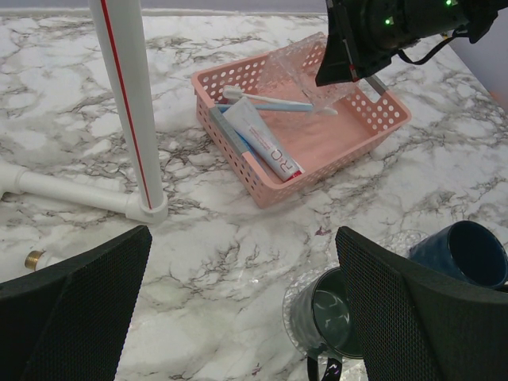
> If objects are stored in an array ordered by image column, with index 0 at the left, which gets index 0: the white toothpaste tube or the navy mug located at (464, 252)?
the white toothpaste tube
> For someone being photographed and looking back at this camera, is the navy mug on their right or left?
left
